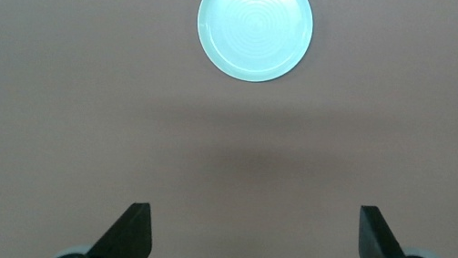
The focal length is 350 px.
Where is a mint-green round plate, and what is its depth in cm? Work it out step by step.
Location: (254, 20)
Opposite edges: (198, 23), (311, 23)
Size in pixels = 311 − 198 = 113 px
Physical size ≈ 18.6 cm
Depth = focal length × physical size / size in pixels = 350 × 18.6 / 113 = 57.6 cm
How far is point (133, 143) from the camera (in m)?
0.614
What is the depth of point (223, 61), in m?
0.587
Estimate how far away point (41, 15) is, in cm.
58.8
